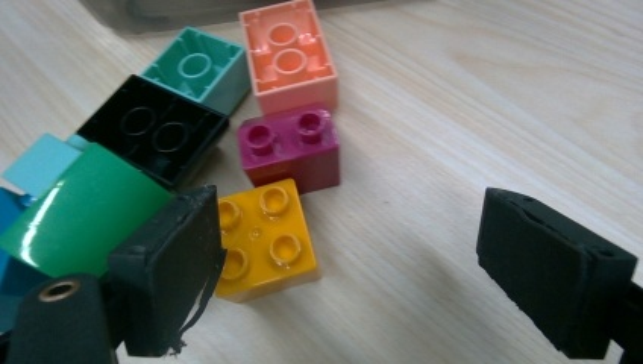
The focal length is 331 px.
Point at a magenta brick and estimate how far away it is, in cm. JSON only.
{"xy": [293, 152], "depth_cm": 10.5}
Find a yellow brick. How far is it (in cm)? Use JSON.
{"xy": [265, 240], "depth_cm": 10.2}
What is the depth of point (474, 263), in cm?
11.4
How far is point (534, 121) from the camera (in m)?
0.137
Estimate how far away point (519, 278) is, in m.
0.077
